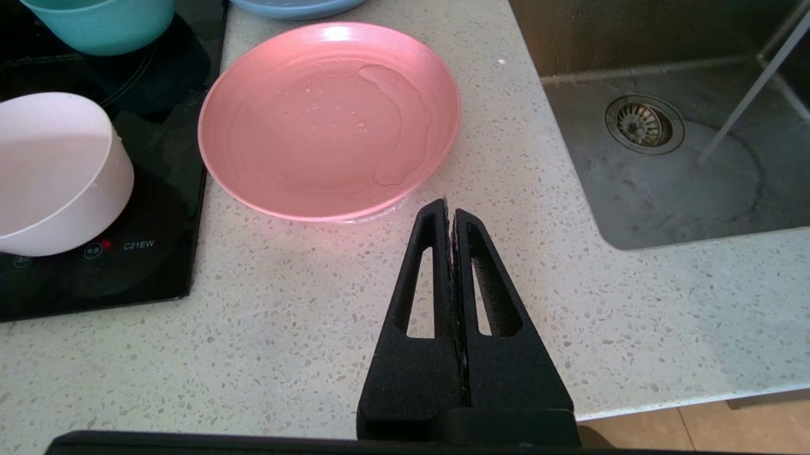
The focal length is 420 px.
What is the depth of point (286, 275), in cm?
29.9
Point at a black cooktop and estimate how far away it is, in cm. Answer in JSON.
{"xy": [95, 279], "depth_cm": 29.4}
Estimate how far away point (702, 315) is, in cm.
27.5
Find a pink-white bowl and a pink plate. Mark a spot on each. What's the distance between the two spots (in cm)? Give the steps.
Pink-white bowl: pixel (54, 170), depth ≈ 30.1 cm
Pink plate: pixel (329, 120), depth ≈ 34.7 cm
Offset in the image plane ≈ 20.1 cm
Depth offset = 34.7 − 30.1 = 4.6 cm
Total distance = √(offset in the image plane² + depth offset²) = √(20.1² + 4.6²) = 20.6 cm
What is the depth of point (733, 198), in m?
0.557
